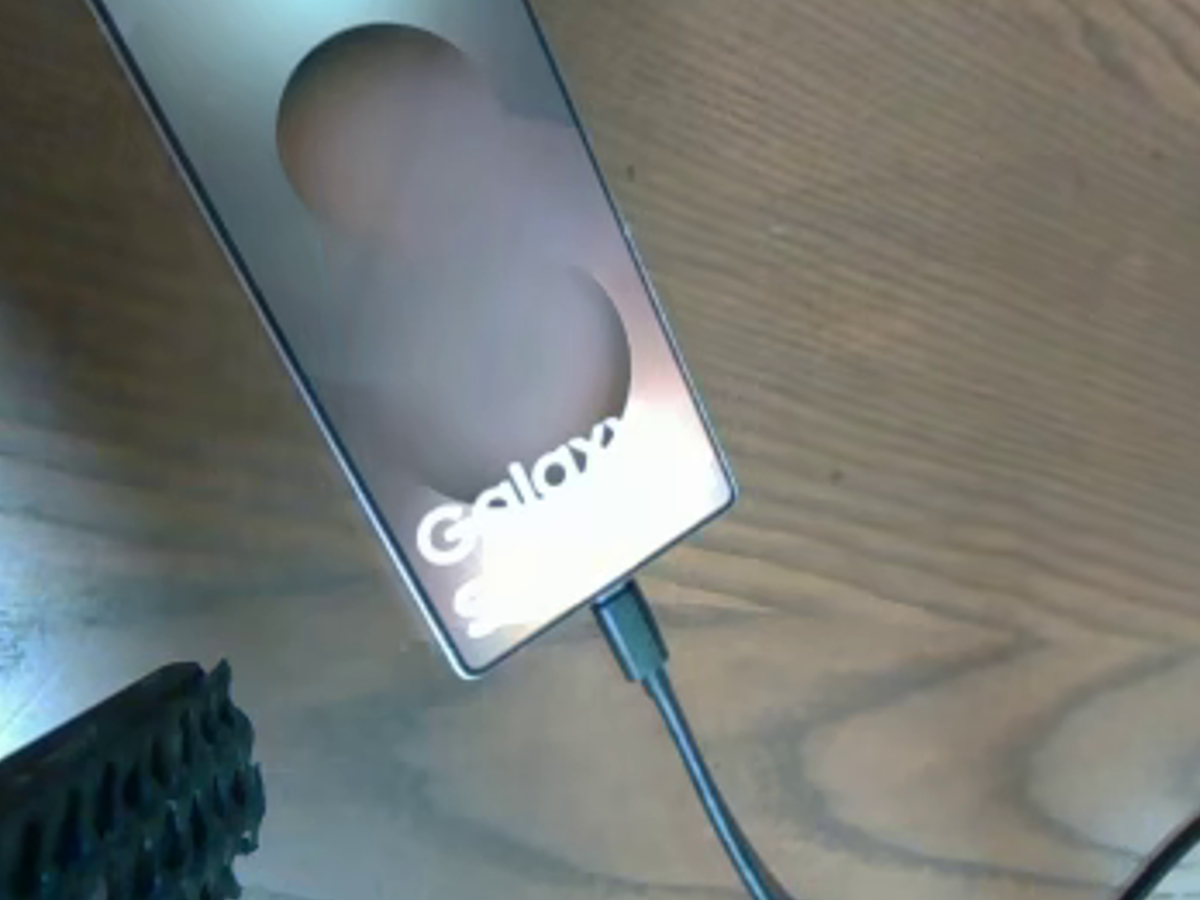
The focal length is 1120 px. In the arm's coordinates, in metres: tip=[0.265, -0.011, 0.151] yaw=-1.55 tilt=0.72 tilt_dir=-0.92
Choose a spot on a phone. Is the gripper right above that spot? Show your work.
Phone: pixel (312, 8)
Going straight down, the gripper lands at: (302, 460)
Error right in the image: about 0.001 m
Error up in the image: about 0.090 m
Image right, in the arm's axes = (cos(yaw), sin(yaw)) = (cos(-1.55), sin(-1.55)) = (0.021, -1.000)
Image up, in the arm's axes = (-sin(yaw), cos(yaw)) = (1.000, 0.021)
Move = error right * image right + error up * image up = 0.001 * (0.021, -1.000) + 0.090 * (1.000, 0.021) = (0.090, 0.001) m
Target = tip + move = (0.265, -0.011) + (0.090, 0.001) = (0.355, -0.010) m
Length of the move = sqrt(0.090^2 + 0.001^2) = 0.090 m
Lined up (within 0.02 m)? 0.090 >= 0.02, so no
